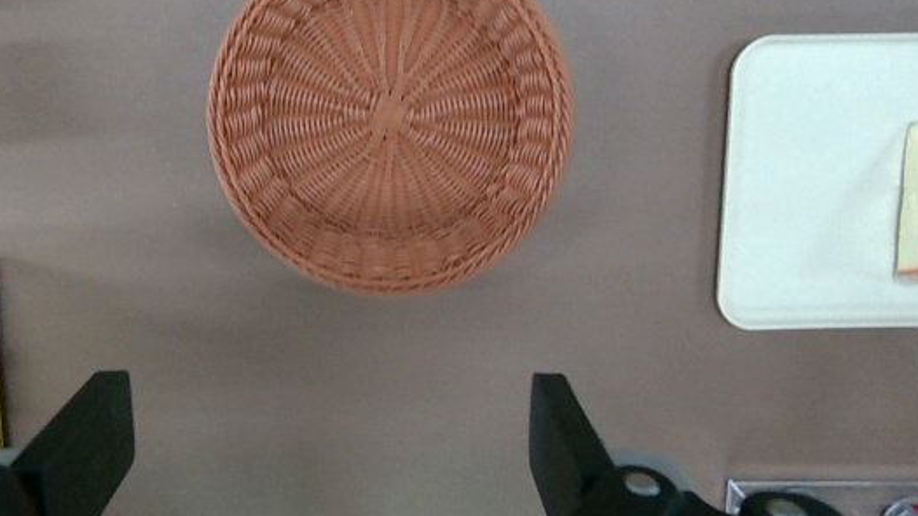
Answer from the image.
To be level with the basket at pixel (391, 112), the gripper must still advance forty-three centimetres.
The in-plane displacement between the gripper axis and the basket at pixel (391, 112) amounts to two centimetres right and three centimetres up.
